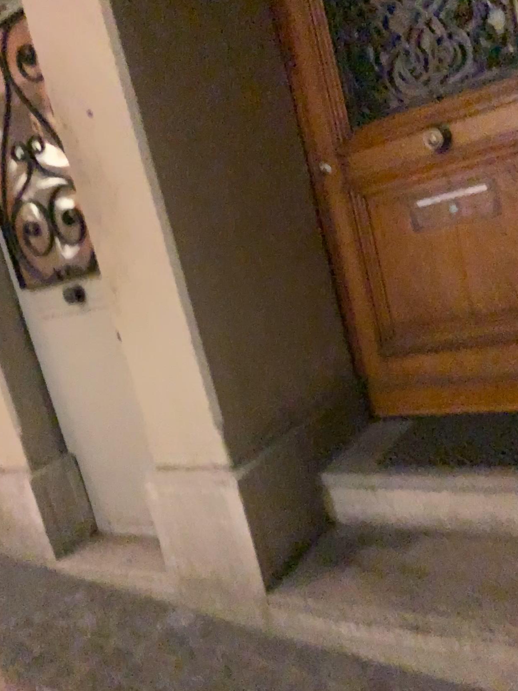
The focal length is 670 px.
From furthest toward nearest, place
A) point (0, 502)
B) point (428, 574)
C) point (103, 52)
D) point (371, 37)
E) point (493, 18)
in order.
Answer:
point (0, 502), point (371, 37), point (493, 18), point (428, 574), point (103, 52)

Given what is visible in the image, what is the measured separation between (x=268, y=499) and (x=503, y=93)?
4.36ft

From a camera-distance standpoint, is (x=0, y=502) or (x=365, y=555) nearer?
(x=365, y=555)

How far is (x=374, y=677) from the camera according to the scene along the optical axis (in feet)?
5.34

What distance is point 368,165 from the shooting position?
7.24ft

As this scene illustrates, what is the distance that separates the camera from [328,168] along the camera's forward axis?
89.4 inches

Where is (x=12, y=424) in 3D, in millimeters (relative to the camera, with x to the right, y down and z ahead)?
(-855, 274, 2325)

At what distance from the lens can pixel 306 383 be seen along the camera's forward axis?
2.15 metres

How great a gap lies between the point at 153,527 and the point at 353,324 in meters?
0.97

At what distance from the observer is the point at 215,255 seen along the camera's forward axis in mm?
1834

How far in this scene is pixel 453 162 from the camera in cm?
205

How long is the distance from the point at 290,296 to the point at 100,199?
0.67 meters

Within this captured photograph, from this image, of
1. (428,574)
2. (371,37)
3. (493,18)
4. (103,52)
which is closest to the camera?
(103,52)

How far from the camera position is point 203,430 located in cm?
181

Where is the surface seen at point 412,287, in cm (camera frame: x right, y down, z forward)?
(51, -19, 223)

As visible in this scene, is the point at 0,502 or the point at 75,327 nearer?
the point at 75,327

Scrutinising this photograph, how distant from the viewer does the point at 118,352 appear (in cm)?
209

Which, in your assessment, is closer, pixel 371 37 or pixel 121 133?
pixel 121 133

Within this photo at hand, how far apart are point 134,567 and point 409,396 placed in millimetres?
1104

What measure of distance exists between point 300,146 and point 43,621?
1770 mm

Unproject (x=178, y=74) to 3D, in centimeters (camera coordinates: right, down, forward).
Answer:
(-21, -72, 178)

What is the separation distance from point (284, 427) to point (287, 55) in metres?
1.23

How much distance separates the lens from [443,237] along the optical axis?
83.6 inches
